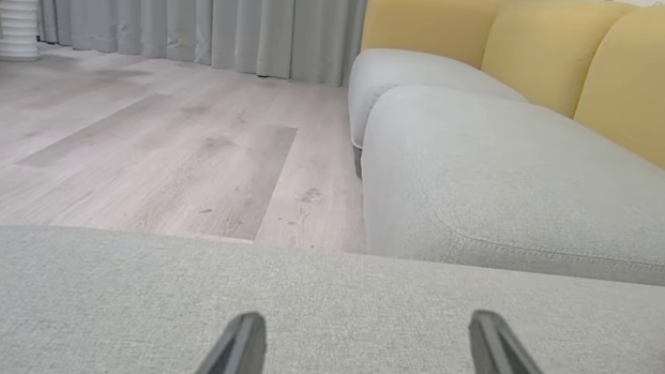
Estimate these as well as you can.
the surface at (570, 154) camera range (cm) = 91
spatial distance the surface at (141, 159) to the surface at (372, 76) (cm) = 84
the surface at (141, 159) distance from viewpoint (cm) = 173
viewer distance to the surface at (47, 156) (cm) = 165
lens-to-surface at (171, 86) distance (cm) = 288
